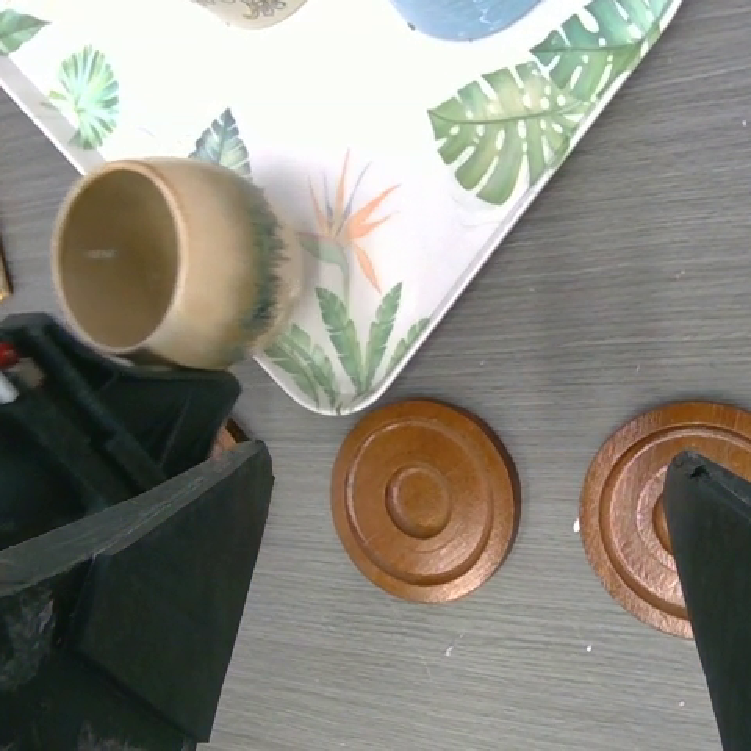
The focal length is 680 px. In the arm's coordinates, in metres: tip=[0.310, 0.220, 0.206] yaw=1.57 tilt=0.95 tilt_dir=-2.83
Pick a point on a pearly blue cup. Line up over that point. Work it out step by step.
Pearly blue cup: pixel (454, 30)
Where the gripper would land: (624, 424)
Offset right in the picture ~ -0.082 m
Offset up in the picture ~ 0.201 m
Picture right, in the arm's axes = (cos(yaw), sin(yaw)) = (cos(1.57), sin(1.57)) = (0.001, 1.000)
Picture up, in the arm's axes = (-sin(yaw), cos(yaw)) = (-1.000, 0.001)
Move = offset right * picture right + offset up * picture up = -0.082 * (0.001, 1.000) + 0.201 * (-1.000, 0.001) = (-0.201, -0.082) m
New position = tip + move = (0.310, 0.220) + (-0.201, -0.082) = (0.109, 0.138) m
Distance to move = sqrt((-0.201)**2 + (-0.082)**2) = 0.217 m
Lined up already (within 0.02 m)? 0.217 >= 0.02, so no
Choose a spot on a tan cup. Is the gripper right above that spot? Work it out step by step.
Tan cup: pixel (155, 222)
Where the gripper would land: (624, 424)
Offset right in the picture ~ -0.215 m
Offset up in the picture ~ 0.101 m
Picture right, in the arm's axes = (cos(yaw), sin(yaw)) = (cos(1.57), sin(1.57)) = (0.001, 1.000)
Picture up, in the arm's axes = (-sin(yaw), cos(yaw)) = (-1.000, 0.001)
Move = offset right * picture right + offset up * picture up = -0.215 * (0.001, 1.000) + 0.101 * (-1.000, 0.001) = (-0.101, -0.215) m
New position = tip + move = (0.310, 0.220) + (-0.101, -0.215) = (0.209, 0.005) m
Distance to move = sqrt((-0.101)**2 + (-0.215)**2) = 0.238 m
Lined up (within 0.02 m)? 0.238 >= 0.02, so no
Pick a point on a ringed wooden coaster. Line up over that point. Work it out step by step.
Ringed wooden coaster: pixel (427, 492)
Where the gripper would land: (624, 424)
Offset right in the picture ~ -0.105 m
Offset up in the picture ~ -0.037 m
Picture right, in the arm's axes = (cos(yaw), sin(yaw)) = (cos(1.57), sin(1.57)) = (0.001, 1.000)
Picture up, in the arm's axes = (-sin(yaw), cos(yaw)) = (-1.000, 0.001)
Move = offset right * picture right + offset up * picture up = -0.105 * (0.001, 1.000) + (-0.037) * (-1.000, 0.001) = (0.037, -0.105) m
New position = tip + move = (0.310, 0.220) + (0.037, -0.105) = (0.347, 0.115) m
Distance to move = sqrt(0.037**2 + (-0.105)**2) = 0.111 m
Lined up already (within 0.02 m)? 0.111 >= 0.02, so no
